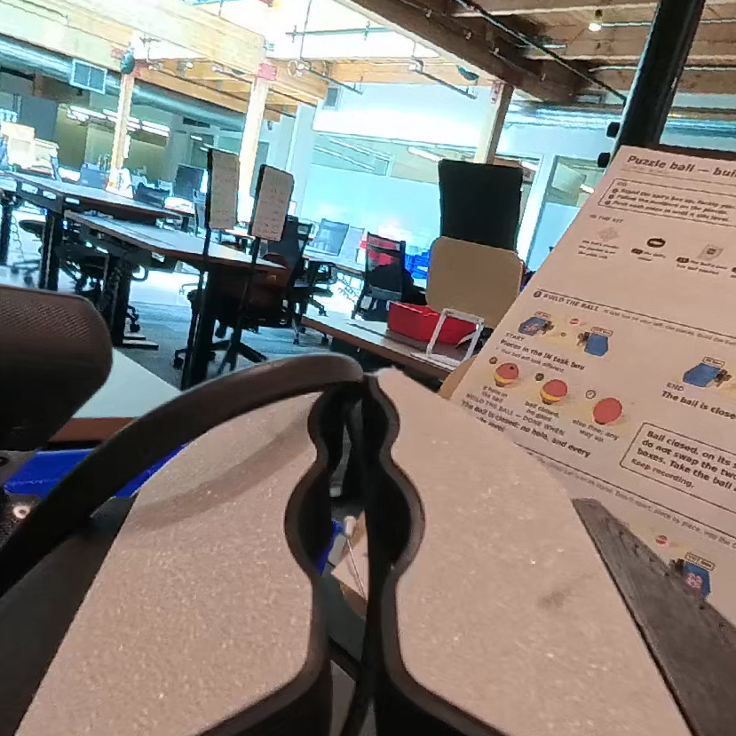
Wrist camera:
How far back is the surface at [18, 414] relative to the surface at [445, 544], as seen by the camera in metres? Answer in JSON. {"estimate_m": 0.103}
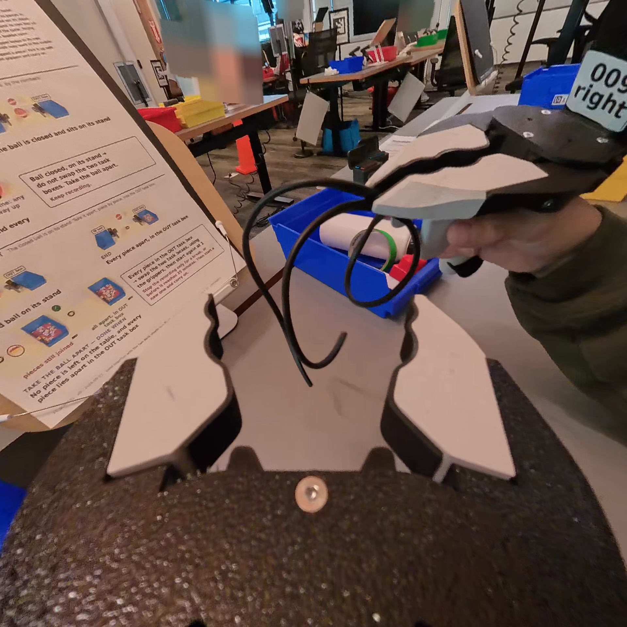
How far back is the grey table at [305, 424] relative to the surface at [598, 72], as seen by the camera in metres? Answer in JSON. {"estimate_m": 0.182}
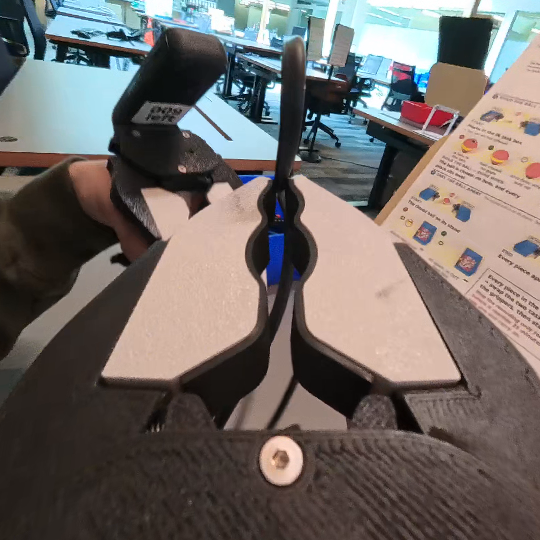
How far back is the surface at [431, 188] relative to the surface at [169, 217], as seen by the camera in metres? Answer in JSON. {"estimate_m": 0.235}
